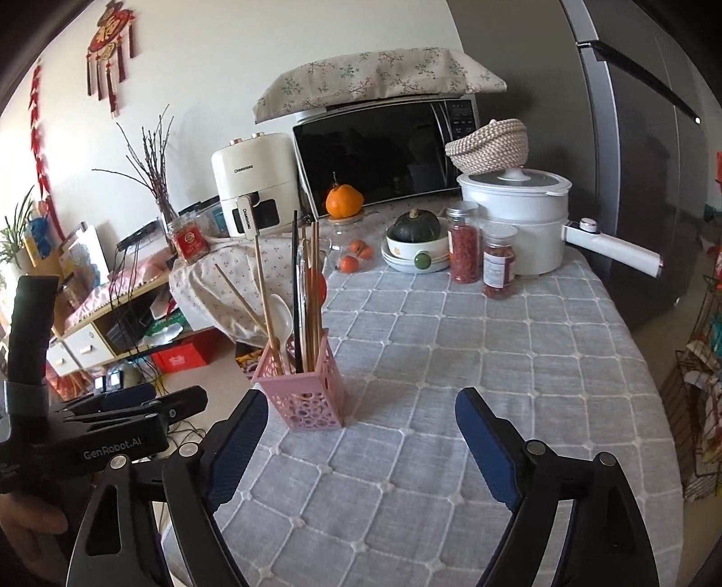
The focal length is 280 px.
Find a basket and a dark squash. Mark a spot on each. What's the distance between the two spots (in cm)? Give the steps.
Basket: at (309, 400), depth: about 28.4 cm
Dark squash: at (417, 225), depth: about 52.8 cm
Offset in the image plane: about 32.0 cm
Depth offset = 52.8 - 28.4 = 24.4 cm
Straight-line distance = sqrt(offset in the image plane^2 + depth offset^2) = sqrt(32.0^2 + 24.4^2) = 40.2 cm
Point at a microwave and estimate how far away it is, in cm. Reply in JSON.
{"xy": [384, 147], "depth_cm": 56.8}
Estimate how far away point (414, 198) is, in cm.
66.4
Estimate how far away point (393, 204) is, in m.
0.667
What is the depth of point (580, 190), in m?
0.455
